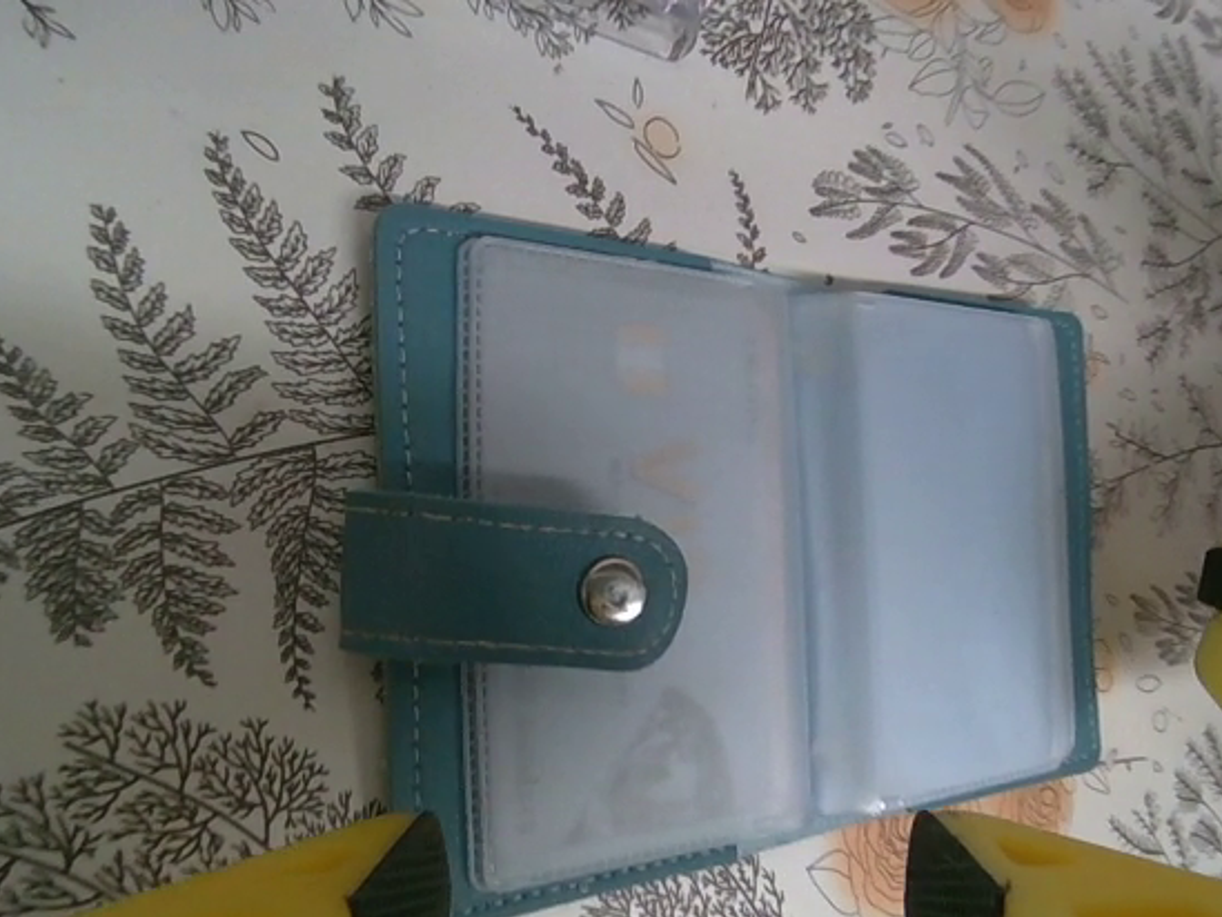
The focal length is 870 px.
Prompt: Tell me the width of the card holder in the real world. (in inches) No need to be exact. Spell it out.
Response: Four inches

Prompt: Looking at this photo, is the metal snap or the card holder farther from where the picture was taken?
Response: The card holder

